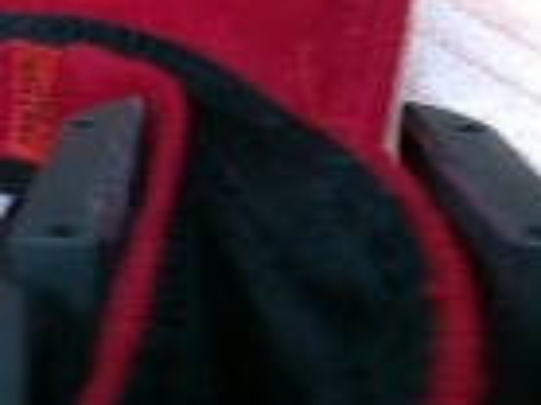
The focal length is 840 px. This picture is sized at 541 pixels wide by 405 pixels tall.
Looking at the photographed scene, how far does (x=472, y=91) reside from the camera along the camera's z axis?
0.15 meters

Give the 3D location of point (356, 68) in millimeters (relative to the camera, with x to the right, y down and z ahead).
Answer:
(11, -18, 115)

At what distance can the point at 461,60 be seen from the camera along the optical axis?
5.99 inches

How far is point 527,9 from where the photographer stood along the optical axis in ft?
0.51

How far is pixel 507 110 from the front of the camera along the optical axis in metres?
0.15

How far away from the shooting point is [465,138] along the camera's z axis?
96 mm

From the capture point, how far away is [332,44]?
0.12 metres

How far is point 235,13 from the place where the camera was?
5.47 inches

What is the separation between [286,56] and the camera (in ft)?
0.41

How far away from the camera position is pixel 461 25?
0.15 meters
